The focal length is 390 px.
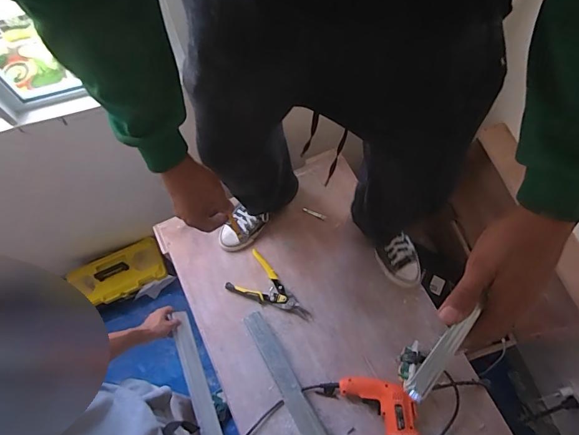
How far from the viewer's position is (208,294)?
1.081 meters

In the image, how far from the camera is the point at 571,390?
1295mm

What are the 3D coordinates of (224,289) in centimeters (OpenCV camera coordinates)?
(-18.2, 20.3, 108.2)

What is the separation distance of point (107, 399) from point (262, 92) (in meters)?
0.609

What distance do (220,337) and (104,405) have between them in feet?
1.196

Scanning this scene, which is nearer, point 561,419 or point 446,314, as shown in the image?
point 446,314

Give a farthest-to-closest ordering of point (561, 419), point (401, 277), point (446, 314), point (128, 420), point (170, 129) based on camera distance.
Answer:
1. point (561, 419)
2. point (401, 277)
3. point (128, 420)
4. point (170, 129)
5. point (446, 314)

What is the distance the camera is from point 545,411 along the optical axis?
141.2 cm

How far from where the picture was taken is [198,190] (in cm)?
52.8

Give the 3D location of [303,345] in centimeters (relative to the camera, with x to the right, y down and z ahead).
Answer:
(3.7, 33.9, 102.8)

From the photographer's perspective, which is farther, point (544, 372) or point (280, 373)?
point (544, 372)

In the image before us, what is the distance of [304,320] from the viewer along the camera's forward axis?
1.056m

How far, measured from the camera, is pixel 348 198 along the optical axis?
1156 mm

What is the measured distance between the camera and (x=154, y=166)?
484mm

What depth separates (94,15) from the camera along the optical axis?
332mm

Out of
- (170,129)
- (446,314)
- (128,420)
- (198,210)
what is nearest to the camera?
(446,314)

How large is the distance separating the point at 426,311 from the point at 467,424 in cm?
27.4

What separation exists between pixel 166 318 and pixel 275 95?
69.1 centimetres

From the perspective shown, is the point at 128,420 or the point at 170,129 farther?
the point at 128,420

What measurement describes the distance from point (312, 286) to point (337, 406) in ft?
1.003

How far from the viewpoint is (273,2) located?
1.591 feet

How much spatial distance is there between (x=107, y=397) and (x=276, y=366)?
1.321 feet

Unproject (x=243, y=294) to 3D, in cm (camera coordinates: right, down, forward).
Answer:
(-12.7, 21.2, 105.9)
